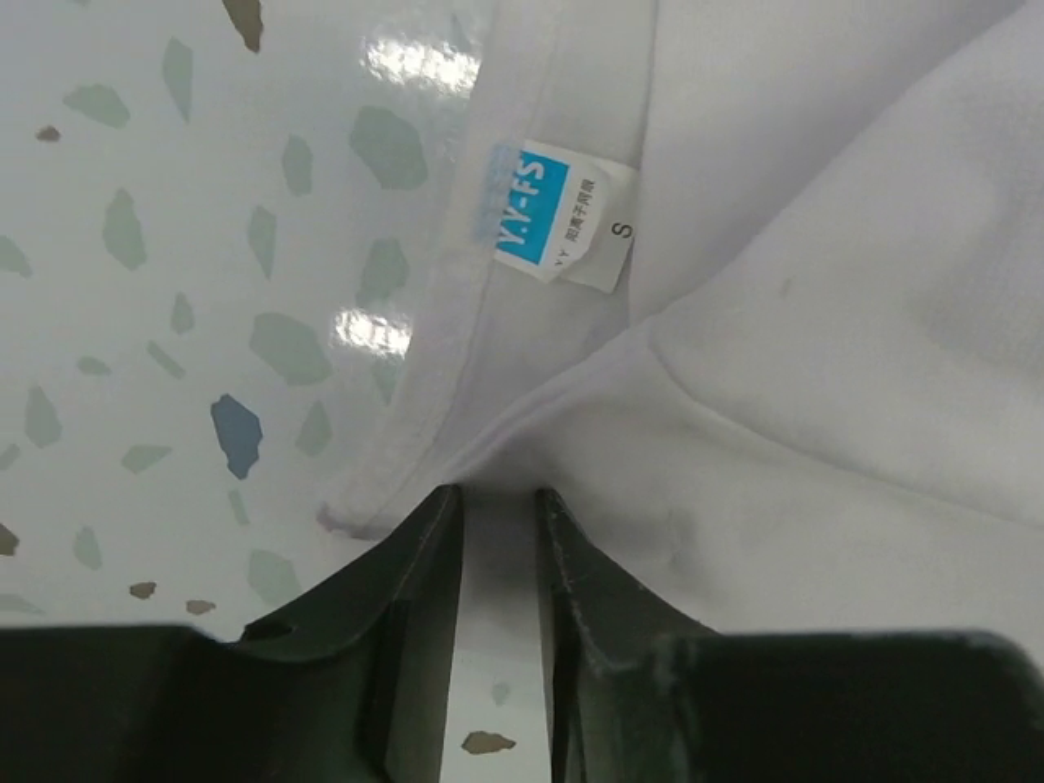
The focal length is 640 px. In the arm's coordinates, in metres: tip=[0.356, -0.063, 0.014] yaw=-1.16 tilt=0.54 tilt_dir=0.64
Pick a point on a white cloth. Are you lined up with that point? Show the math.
White cloth: at (803, 444)
Going straight down, the gripper lands at: (500, 494)
Offset right in the image ≈ 0.067 m
Offset up in the image ≈ 0.018 m
Image right, in the arm's axes = (cos(yaw), sin(yaw)) = (cos(-1.16), sin(-1.16)) = (0.399, -0.917)
Image up, in the arm's axes = (-sin(yaw), cos(yaw)) = (0.917, 0.399)
Move = offset right × image right + offset up × image up = 0.067 × (0.399, -0.917) + 0.018 × (0.917, 0.399) = (0.043, -0.054) m
Goal = tip + move = (0.356, -0.063) + (0.043, -0.054) = (0.399, -0.117) m
Length of the move = √(0.043² + (-0.054)²) = 0.069 m
Lined up (within 0.02 m)? 0.069 ≥ 0.02, so no
